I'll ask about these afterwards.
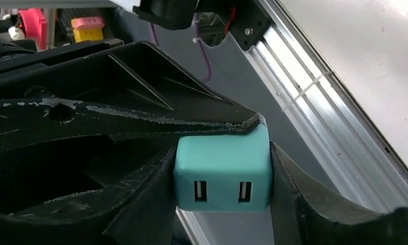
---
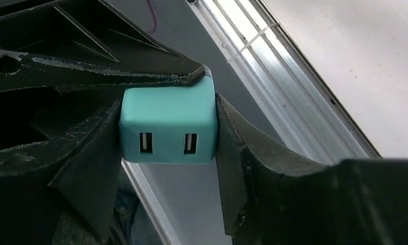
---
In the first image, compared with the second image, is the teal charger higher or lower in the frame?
Lower
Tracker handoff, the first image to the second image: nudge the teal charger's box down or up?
Up
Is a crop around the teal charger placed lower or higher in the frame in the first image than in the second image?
Lower
